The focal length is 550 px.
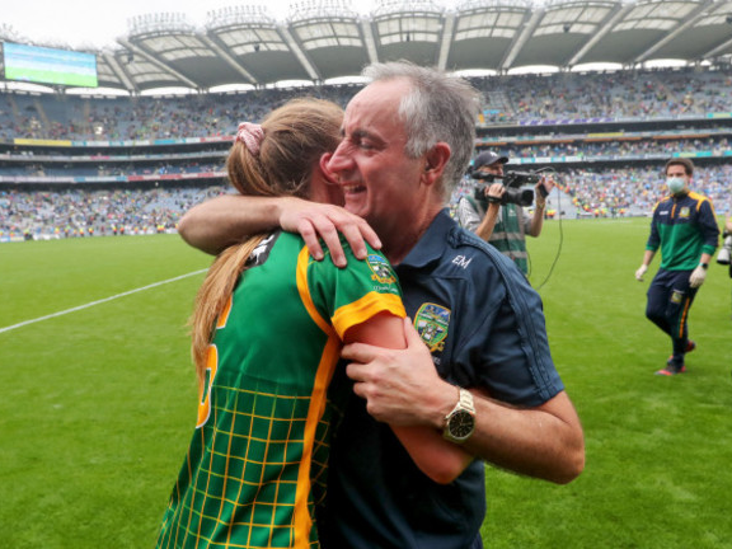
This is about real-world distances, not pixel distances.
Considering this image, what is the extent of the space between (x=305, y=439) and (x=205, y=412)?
294 mm

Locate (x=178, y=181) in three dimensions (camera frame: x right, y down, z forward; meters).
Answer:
(-21.22, -10.58, 62.11)

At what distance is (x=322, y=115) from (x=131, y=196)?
6347 cm

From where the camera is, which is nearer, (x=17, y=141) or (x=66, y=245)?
(x=66, y=245)

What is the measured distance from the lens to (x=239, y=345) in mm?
1233

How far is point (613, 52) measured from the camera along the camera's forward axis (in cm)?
5208

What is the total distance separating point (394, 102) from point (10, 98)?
71.8 meters

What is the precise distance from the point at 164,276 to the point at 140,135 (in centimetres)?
5184

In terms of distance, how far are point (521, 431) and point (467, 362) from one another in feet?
0.67

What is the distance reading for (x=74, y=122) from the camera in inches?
2413

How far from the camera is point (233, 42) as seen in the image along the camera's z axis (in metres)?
45.0

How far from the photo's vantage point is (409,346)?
1195 mm

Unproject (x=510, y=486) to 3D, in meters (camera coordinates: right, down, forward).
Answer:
(1.04, 1.53, 3.92)

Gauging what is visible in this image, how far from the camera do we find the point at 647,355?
7.10 meters

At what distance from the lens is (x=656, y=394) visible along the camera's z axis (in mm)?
5611

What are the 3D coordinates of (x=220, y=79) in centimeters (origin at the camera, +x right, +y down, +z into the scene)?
(-1516, -2033, 5707)

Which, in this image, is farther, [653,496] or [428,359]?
[653,496]

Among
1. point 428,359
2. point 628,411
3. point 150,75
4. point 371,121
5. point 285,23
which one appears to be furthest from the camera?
point 150,75

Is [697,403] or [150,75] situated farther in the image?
[150,75]

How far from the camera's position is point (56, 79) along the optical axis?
169ft

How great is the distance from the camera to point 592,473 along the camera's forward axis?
158 inches

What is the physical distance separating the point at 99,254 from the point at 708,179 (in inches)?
2095

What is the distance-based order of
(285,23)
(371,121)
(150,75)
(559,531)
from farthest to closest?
(150,75) > (285,23) > (559,531) > (371,121)
